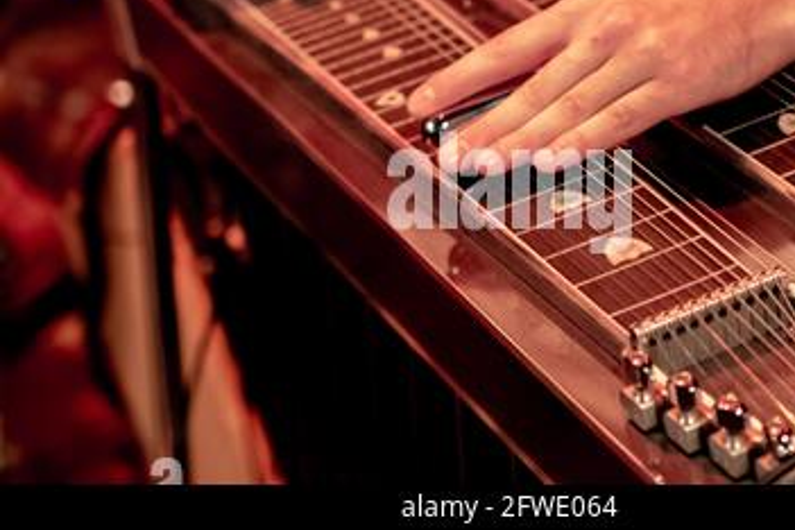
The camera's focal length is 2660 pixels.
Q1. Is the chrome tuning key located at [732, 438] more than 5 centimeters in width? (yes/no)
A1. No.

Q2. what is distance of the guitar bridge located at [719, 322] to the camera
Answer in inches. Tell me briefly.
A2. The estimated depth of the guitar bridge located at [719, 322] from the camera is 46.8 inches.

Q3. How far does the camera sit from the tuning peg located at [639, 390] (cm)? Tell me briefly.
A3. The z-distance from the camera to the tuning peg located at [639, 390] is 115.7 centimeters.

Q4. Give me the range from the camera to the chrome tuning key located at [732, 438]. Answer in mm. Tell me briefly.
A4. The depth of the chrome tuning key located at [732, 438] is 1129 millimeters.

